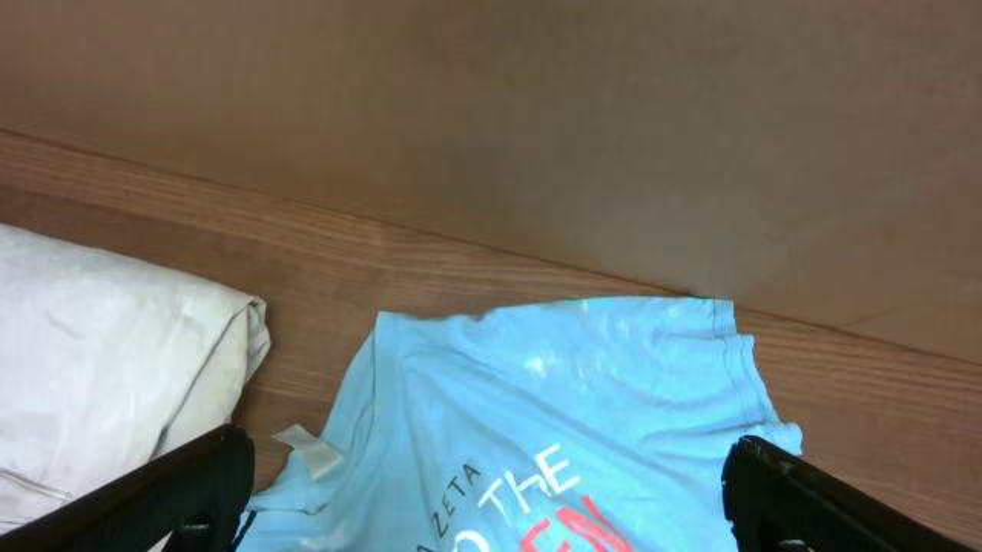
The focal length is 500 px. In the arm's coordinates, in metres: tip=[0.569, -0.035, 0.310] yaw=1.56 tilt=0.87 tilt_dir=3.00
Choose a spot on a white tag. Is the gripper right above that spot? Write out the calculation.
White tag: pixel (318, 454)
Going straight down, the gripper lands at: (426, 478)
Gap right in the picture: about -0.082 m
Gap up in the picture: about 0.015 m
Picture right, in the arm's axes = (cos(yaw), sin(yaw)) = (cos(1.56), sin(1.56)) = (0.011, 1.000)
Picture up, in the arm's axes = (-sin(yaw), cos(yaw)) = (-1.000, 0.011)
Move = gap right * picture right + gap up * picture up = -0.082 * (0.011, 1.000) + 0.015 * (-1.000, 0.011) = (-0.016, -0.082) m
Goal = tip + move = (0.569, -0.035) + (-0.016, -0.082) = (0.553, -0.117) m
Length of the move = sqrt((-0.016)^2 + (-0.082)^2) = 0.084 m
Lined up (within 0.02 m)? 0.084 >= 0.02, so no
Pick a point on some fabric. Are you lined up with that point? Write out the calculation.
Fabric: pixel (537, 422)
Going straight down, the gripper lands at: (426, 478)
Gap right in the picture: about 0.088 m
Gap up in the picture: about 0.044 m
Picture right, in the arm's axes = (cos(yaw), sin(yaw)) = (cos(1.56), sin(1.56)) = (0.011, 1.000)
Picture up, in the arm's axes = (-sin(yaw), cos(yaw)) = (-1.000, 0.011)
Move = gap right * picture right + gap up * picture up = 0.088 * (0.011, 1.000) + 0.044 * (-1.000, 0.011) = (-0.043, 0.088) m
Goal = tip + move = (0.569, -0.035) + (-0.043, 0.088) = (0.526, 0.053) m
Length of the move = sqrt((-0.043)^2 + 0.088^2) = 0.098 m
Lined up (within 0.02 m)? 0.098 >= 0.02, so no
